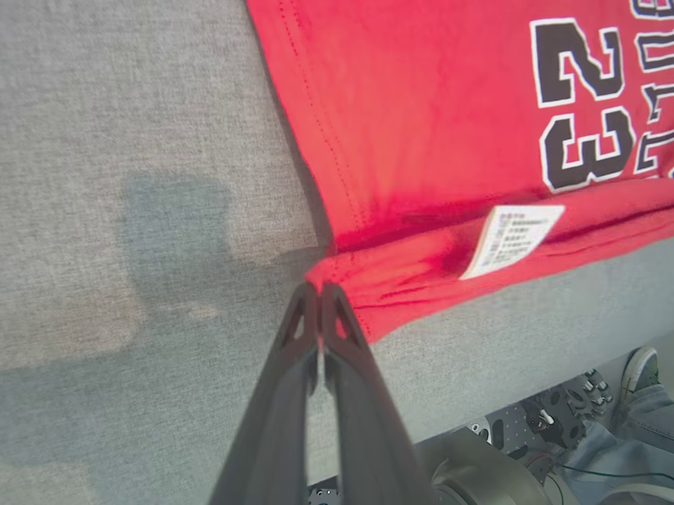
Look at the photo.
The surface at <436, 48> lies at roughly 6.3 in from the camera.
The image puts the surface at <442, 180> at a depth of 6.7 in.
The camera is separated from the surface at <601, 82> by 7.9 in.
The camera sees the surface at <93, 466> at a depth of 5.3 in.
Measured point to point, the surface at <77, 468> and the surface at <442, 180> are 8.1 in apart.
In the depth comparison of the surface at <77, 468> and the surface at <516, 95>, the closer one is the surface at <77, 468>.
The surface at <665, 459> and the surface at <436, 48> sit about 36.4 in from each other.
